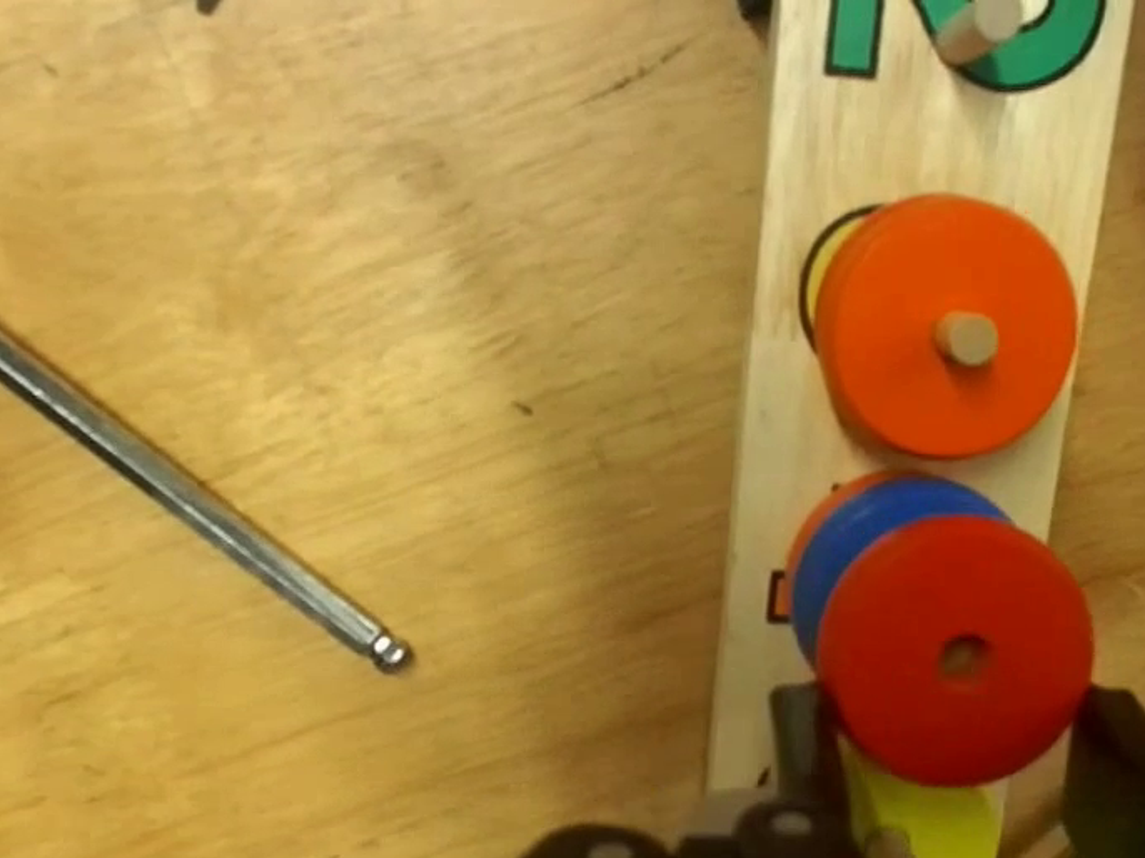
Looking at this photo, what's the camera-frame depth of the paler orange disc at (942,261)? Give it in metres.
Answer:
0.171 m.
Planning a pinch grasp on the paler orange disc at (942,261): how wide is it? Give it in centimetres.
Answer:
3.7 cm.
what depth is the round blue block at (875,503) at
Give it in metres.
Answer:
0.179 m.
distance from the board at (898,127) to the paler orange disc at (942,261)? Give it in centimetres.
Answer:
2.9 cm.
